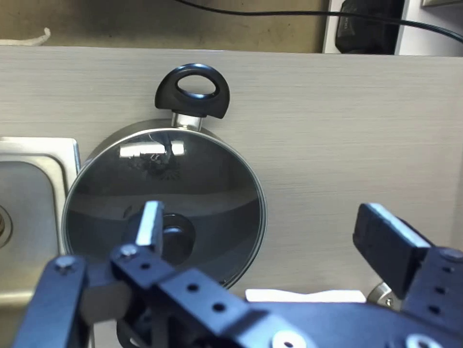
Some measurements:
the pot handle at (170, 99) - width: 7.8 centimetres
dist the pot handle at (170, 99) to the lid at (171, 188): 11.2 centimetres
